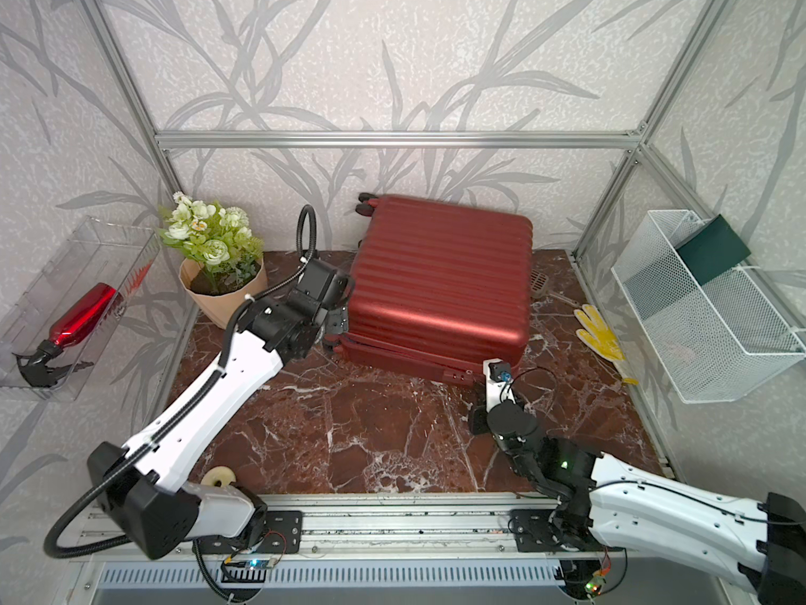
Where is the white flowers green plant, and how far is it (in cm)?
(229, 252), 86.9 cm
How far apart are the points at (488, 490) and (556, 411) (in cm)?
25.6
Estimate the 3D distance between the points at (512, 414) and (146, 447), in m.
0.490
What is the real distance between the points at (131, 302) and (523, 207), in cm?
102.2
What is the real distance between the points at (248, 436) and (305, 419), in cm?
12.7
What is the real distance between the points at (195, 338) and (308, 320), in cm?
65.7
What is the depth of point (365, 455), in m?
0.844
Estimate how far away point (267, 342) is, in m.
0.478
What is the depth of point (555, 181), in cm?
108.5
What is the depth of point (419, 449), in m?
0.855
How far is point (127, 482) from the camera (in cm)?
44.4
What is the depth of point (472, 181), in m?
1.086
